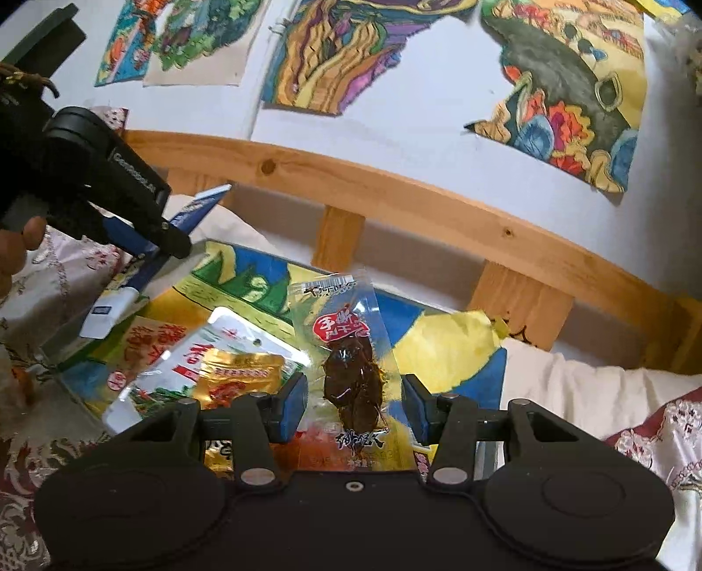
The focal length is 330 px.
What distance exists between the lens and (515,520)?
1.58 inches

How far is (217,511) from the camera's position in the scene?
4.3 cm

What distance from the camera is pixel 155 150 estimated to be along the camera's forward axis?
1.304ft

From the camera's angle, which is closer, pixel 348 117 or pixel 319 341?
pixel 319 341

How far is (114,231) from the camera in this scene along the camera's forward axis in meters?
0.183

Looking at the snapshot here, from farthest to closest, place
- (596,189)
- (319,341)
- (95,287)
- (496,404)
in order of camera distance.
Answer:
(596,189)
(95,287)
(496,404)
(319,341)

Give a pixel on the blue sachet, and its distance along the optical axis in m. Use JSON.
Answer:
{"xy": [197, 206], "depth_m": 0.247}

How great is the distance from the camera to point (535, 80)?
0.980 feet

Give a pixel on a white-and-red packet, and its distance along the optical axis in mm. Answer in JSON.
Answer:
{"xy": [197, 351], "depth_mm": 234}

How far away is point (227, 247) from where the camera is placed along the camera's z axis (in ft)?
1.213

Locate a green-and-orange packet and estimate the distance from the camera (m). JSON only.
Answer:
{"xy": [140, 346], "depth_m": 0.215}

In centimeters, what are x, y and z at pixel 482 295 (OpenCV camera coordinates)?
(14.0, -0.9, 34.0)

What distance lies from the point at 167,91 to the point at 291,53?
0.837 ft

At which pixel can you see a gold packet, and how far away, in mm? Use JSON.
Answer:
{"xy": [241, 382], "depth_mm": 212}

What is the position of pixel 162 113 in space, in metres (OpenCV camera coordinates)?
(-0.347, -0.343, 0.444)

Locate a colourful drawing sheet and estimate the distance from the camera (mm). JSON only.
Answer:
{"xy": [438, 346], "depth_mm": 302}

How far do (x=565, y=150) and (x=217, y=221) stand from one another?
0.452 metres

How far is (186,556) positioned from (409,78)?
46.1 centimetres

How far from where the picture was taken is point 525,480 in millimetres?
50

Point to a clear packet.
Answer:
(346, 338)

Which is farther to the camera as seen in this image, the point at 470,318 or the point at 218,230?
the point at 218,230

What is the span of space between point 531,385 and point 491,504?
25.7cm

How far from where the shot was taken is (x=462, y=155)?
14.23 inches
